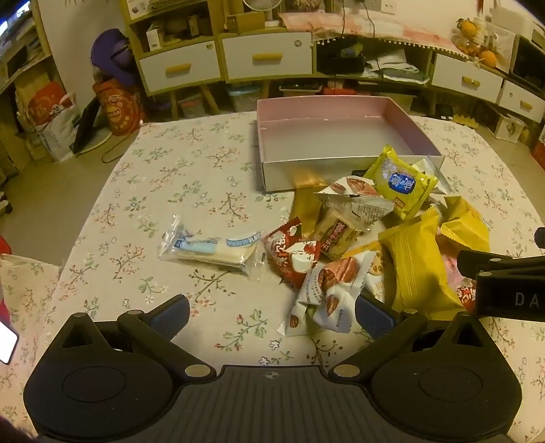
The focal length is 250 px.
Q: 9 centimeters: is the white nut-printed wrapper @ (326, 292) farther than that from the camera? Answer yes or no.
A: yes
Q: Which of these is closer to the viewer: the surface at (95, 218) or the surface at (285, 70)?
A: surface at (95, 218)
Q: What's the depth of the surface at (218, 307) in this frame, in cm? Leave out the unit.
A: 24.1
